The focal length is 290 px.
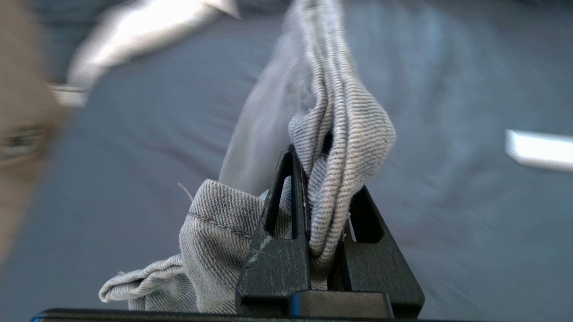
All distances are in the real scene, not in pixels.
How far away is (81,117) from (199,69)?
343mm

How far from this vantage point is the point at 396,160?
0.562 metres

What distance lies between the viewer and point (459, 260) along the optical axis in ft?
1.551

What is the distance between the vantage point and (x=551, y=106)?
59.1cm

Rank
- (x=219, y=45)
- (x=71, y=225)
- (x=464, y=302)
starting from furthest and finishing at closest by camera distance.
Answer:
1. (x=219, y=45)
2. (x=71, y=225)
3. (x=464, y=302)

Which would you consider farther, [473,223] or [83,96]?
[83,96]

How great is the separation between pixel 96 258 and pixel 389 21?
87.8 cm

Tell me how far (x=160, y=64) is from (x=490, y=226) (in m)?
0.879

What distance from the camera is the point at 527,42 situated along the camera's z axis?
2.198 feet

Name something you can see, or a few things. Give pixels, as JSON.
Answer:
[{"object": "denim", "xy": [331, 134]}]

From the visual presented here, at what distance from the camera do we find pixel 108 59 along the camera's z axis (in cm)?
84.9

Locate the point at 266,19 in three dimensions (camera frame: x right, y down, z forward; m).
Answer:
(-0.066, -0.416, 0.845)

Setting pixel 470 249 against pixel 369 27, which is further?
pixel 369 27

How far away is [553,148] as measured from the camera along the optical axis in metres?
0.545

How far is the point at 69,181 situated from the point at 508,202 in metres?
0.921

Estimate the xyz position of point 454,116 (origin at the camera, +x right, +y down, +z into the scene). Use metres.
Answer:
(0.347, -0.094, 0.602)

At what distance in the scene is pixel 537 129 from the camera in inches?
22.49

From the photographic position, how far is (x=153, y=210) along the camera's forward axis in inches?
23.53
